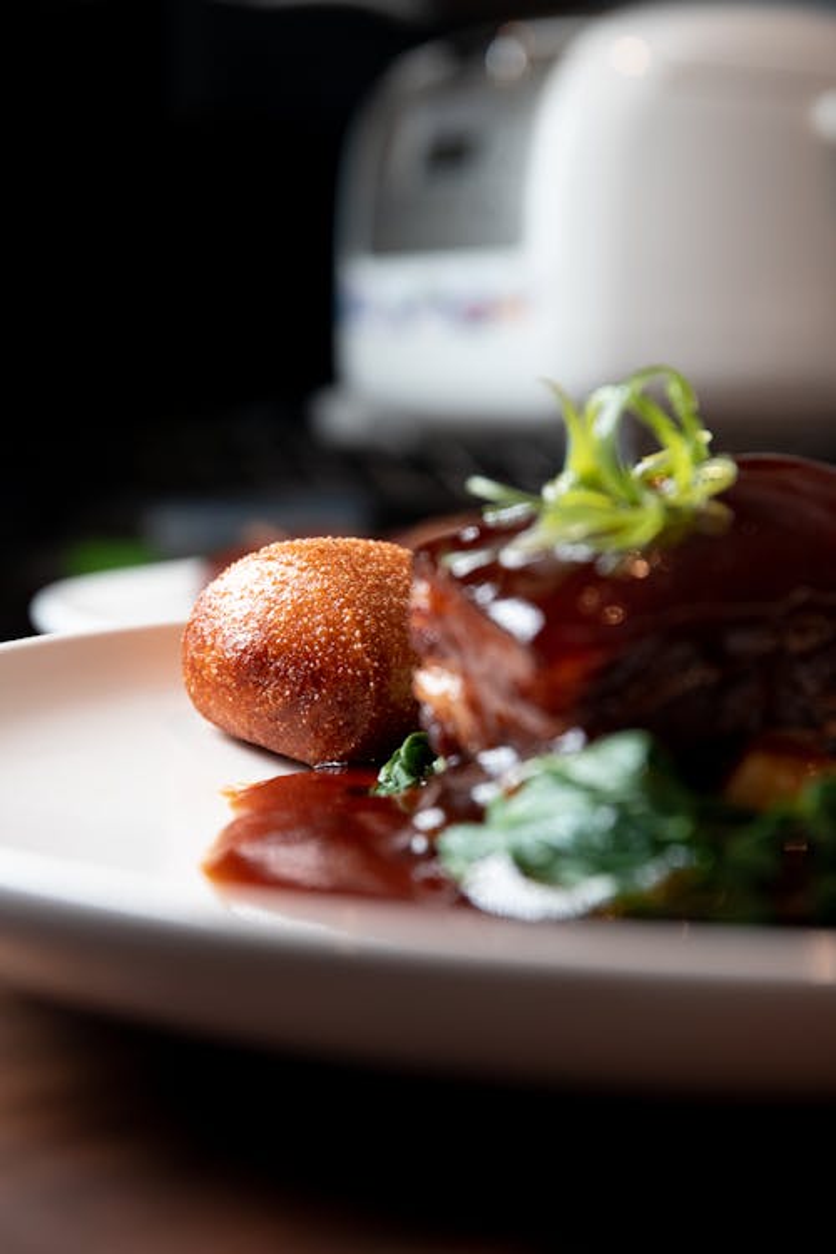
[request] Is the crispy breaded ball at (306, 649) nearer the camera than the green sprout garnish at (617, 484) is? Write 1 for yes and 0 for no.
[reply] 0
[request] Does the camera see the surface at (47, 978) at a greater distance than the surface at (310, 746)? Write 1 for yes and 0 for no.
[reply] 0
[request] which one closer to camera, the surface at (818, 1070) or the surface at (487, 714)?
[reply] surface at (818, 1070)
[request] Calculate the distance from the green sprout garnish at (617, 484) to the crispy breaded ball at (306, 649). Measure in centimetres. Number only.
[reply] 10.6
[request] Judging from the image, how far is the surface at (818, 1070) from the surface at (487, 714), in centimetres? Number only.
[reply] 11.0
